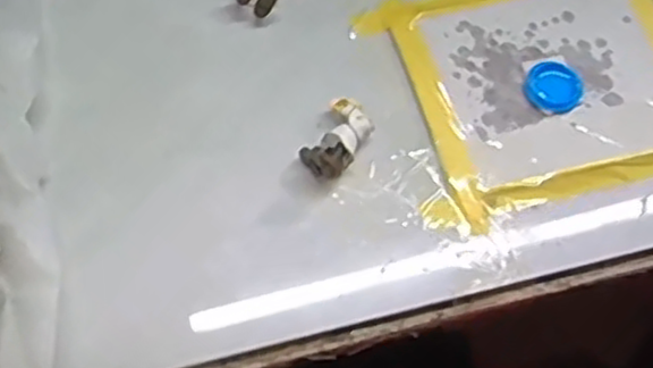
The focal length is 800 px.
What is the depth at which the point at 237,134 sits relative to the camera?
430mm

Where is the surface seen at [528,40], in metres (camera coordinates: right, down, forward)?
(0.113, -0.081, 0.462)

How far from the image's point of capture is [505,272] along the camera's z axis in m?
0.41

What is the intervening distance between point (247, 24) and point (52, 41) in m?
0.11

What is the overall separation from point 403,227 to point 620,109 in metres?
0.14

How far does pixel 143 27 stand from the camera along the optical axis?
44.8 centimetres

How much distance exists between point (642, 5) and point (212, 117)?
25.2 centimetres

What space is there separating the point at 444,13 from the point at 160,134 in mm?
176

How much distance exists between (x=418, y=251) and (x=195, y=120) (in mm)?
138

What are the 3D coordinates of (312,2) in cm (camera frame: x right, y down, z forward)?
(-0.8, -10.6, 46.7)

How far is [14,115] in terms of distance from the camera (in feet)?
1.32

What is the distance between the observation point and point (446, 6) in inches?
18.22

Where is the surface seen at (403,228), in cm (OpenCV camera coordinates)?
(3.9, 2.3, 41.2)

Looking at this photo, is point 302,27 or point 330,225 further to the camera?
point 302,27

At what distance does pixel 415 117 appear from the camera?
436 millimetres

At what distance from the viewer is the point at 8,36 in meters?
0.42

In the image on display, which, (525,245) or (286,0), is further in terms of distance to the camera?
(286,0)

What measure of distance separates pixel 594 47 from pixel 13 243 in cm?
32.9

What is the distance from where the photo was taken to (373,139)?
431 millimetres

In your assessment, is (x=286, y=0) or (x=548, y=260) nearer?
(x=548, y=260)

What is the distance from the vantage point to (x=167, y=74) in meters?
0.44
